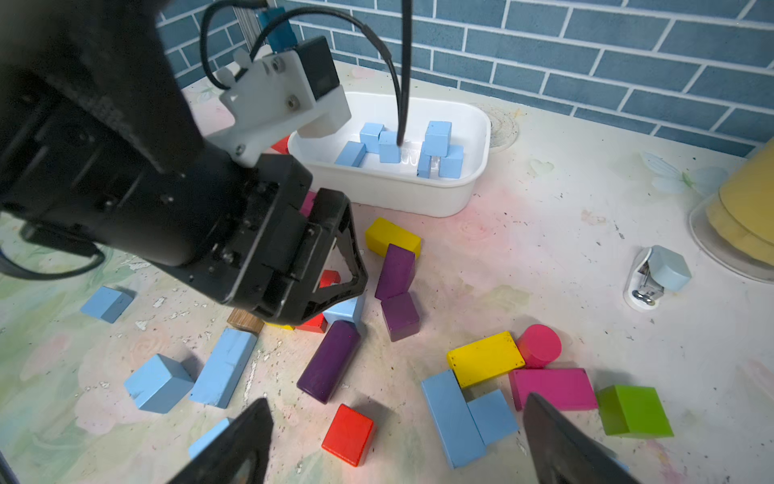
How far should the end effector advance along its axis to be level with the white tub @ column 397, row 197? Approx. 26.3 cm.
